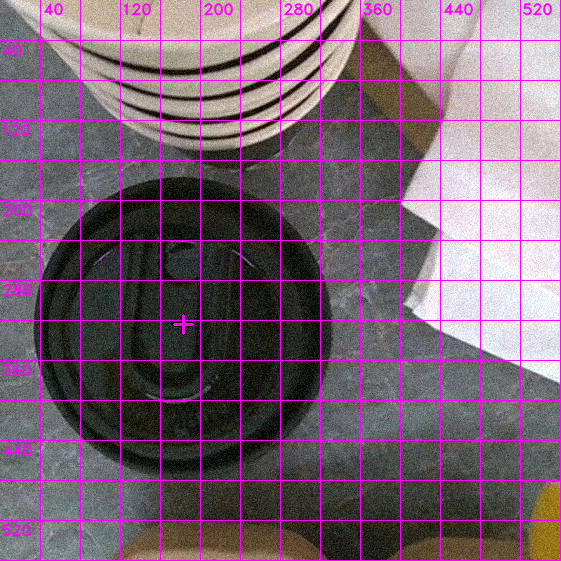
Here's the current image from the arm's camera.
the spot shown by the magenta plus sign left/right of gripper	Left
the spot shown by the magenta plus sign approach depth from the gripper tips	2.7 inches
